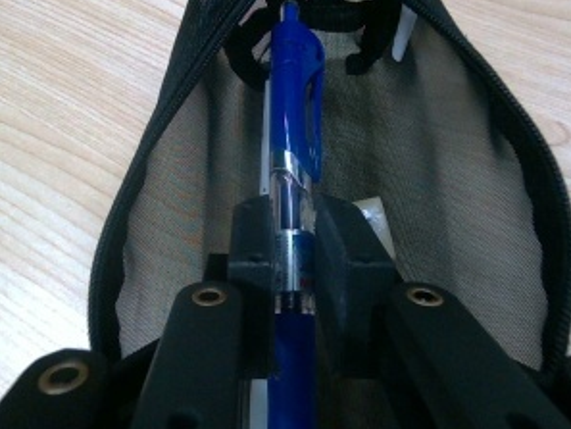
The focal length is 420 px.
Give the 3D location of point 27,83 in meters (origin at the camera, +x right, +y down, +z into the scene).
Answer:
(-0.124, -0.063, 0.190)

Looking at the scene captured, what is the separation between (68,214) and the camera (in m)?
0.17

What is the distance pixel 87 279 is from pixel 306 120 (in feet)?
0.37

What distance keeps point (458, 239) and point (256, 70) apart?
10.0 cm

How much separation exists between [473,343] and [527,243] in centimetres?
10.9

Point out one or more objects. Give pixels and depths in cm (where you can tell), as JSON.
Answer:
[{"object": "blue plastic pen", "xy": [297, 127], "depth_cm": 10.5}, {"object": "open black fabric pencil case", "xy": [162, 127]}]

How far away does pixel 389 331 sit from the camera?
7.2 cm

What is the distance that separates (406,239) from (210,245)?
7.4cm

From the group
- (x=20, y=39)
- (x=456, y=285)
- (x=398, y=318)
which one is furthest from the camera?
(x=20, y=39)

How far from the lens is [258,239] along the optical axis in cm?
8.4

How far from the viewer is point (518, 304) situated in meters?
0.15

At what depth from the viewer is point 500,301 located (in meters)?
0.15

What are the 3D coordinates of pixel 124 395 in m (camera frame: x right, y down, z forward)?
(-0.026, 0.029, 0.065)

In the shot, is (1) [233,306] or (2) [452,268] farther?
(2) [452,268]

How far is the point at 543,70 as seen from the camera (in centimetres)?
17.3

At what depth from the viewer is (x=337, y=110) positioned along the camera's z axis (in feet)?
0.57

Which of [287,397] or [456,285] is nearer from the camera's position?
[287,397]

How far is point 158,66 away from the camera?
0.612ft
